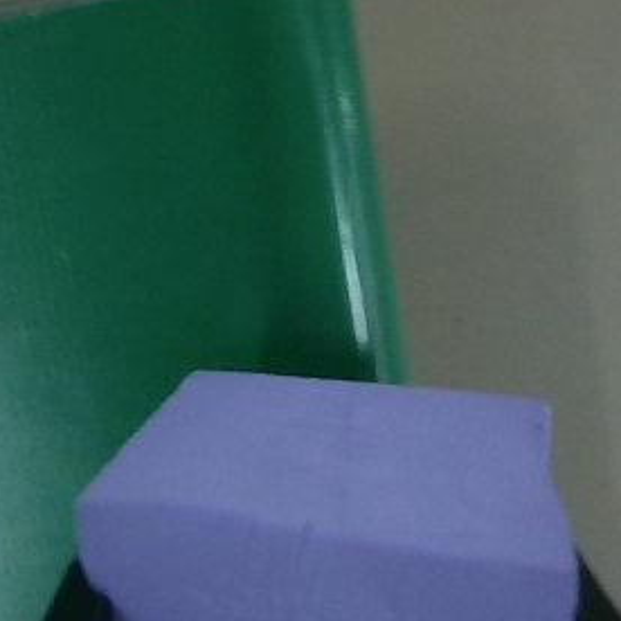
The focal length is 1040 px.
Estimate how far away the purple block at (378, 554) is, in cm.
12.7
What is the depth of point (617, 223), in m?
0.256
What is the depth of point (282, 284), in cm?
19.5
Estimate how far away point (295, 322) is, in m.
0.196
